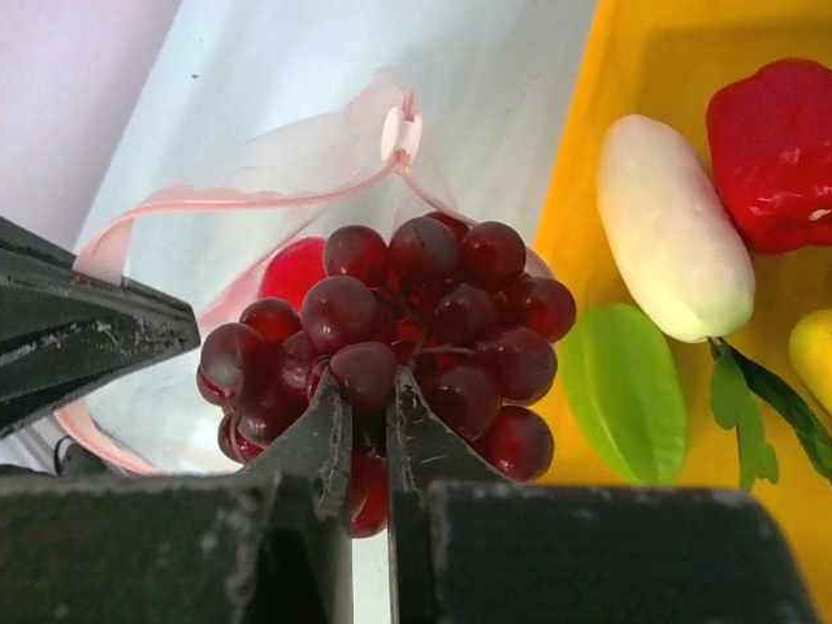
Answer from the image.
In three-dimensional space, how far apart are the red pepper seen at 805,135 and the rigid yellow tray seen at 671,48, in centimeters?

About 12.9 centimetres.

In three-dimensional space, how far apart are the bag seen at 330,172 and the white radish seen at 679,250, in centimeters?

About 28.5 centimetres.

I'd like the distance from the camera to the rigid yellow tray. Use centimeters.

About 34.3 centimetres.

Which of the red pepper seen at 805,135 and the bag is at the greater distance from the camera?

The bag.

